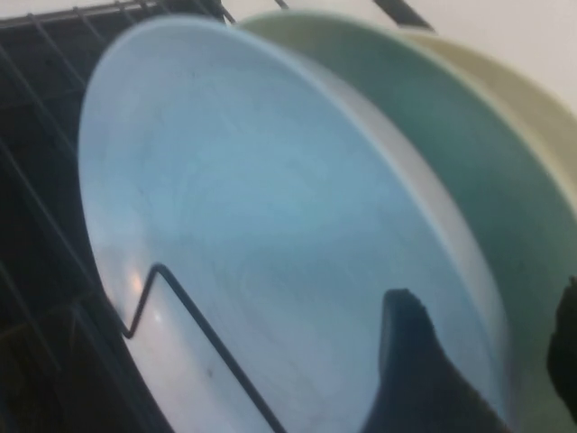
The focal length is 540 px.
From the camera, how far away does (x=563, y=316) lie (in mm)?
114

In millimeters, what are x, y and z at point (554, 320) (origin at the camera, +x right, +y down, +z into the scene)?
(61, 22, 124)

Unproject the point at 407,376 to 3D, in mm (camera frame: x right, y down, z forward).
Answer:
(18, 22, 79)

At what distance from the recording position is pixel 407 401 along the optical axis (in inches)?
2.82

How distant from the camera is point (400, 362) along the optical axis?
0.083 meters

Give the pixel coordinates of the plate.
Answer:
(271, 207)

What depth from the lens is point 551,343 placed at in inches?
4.72

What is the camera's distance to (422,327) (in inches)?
3.70

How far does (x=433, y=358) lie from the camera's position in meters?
0.084

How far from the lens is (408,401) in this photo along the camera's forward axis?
0.072 meters

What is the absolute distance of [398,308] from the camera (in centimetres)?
10.3

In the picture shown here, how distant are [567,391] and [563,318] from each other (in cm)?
1.5
